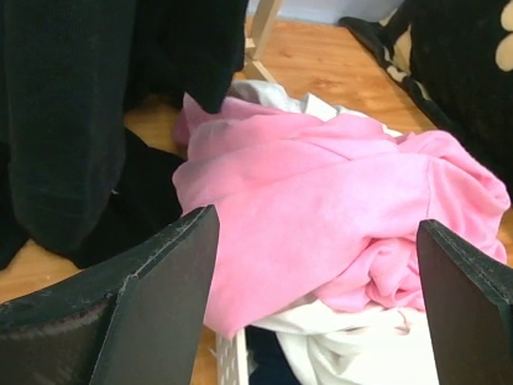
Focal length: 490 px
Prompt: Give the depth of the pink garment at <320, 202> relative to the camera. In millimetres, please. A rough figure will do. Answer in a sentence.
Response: The pink garment at <320, 202> appears at a camera distance of 283 mm.

